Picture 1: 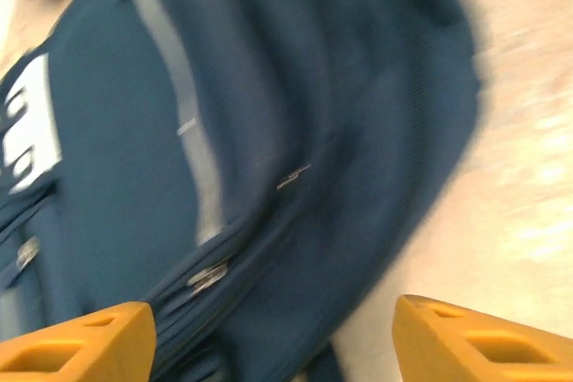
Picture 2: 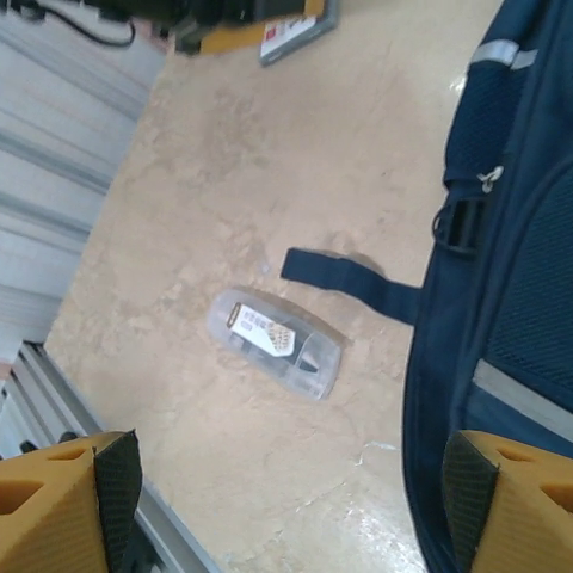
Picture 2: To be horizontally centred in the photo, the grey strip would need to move left.
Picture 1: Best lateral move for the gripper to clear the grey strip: right.
